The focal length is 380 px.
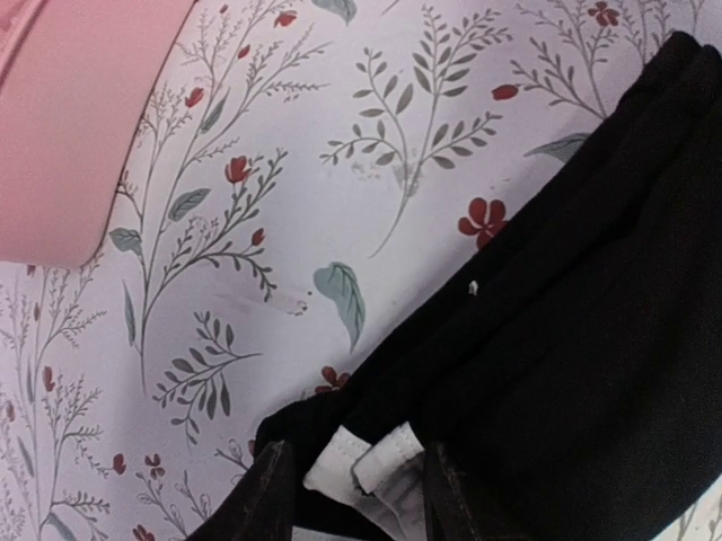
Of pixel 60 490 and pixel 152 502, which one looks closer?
pixel 152 502

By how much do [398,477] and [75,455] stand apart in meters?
0.176

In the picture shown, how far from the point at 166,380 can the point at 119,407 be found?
37mm

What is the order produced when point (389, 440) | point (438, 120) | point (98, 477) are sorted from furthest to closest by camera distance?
1. point (98, 477)
2. point (438, 120)
3. point (389, 440)

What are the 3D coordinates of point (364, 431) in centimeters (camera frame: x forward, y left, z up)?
(9.9, -0.2, -4.5)

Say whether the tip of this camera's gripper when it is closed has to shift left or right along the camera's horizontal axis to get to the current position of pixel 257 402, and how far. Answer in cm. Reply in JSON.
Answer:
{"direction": "left", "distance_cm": 3.4}

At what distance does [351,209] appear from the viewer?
124mm

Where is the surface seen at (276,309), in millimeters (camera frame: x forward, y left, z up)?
(126, 27, -15)

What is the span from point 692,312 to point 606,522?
0.061 meters

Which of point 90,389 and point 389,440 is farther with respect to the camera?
point 90,389

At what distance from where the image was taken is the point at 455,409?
0.095 meters

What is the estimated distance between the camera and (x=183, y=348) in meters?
0.136

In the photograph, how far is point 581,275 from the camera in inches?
3.62

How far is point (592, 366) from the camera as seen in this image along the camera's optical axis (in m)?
0.085

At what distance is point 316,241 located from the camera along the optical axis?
0.126 m

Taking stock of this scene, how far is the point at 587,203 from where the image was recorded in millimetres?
95

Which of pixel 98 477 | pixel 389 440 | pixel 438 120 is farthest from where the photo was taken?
pixel 98 477

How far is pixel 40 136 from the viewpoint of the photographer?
0.110m

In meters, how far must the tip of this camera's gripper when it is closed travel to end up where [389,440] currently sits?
0.010

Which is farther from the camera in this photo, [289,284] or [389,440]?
[289,284]

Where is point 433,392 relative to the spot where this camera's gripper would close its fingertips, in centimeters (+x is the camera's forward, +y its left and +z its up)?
(0.4, -2.0, 1.8)

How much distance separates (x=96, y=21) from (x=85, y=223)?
0.092 m

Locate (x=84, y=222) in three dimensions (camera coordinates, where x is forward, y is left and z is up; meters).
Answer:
(0.144, 0.124, 0.019)

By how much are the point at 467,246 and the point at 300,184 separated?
6.1cm

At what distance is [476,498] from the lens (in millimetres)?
64

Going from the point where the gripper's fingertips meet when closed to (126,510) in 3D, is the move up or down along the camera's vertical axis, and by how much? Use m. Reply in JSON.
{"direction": "down", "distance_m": 0.064}

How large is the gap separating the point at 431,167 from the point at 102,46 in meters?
0.152
